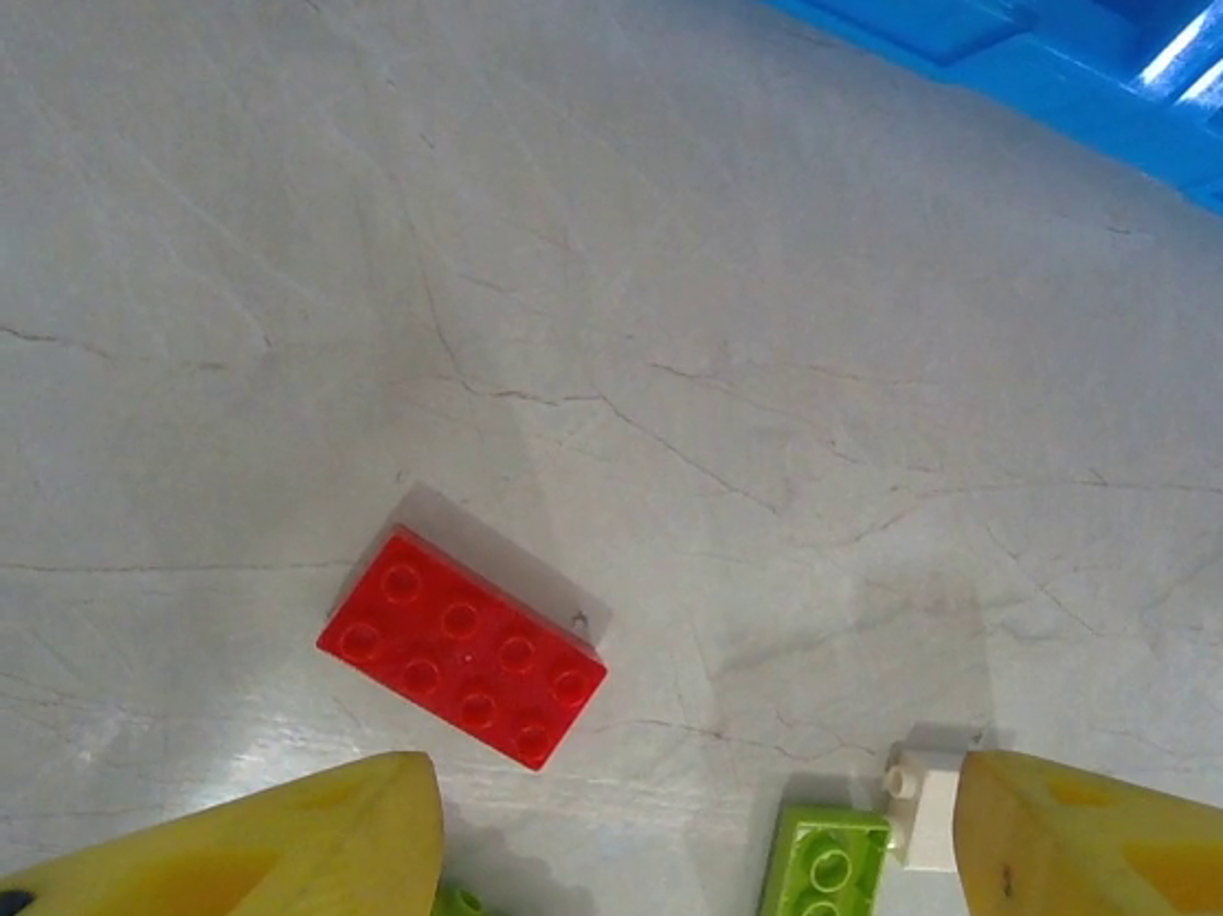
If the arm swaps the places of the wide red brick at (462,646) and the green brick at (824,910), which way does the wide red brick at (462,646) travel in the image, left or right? right
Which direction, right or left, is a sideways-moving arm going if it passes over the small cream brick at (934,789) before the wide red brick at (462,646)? left
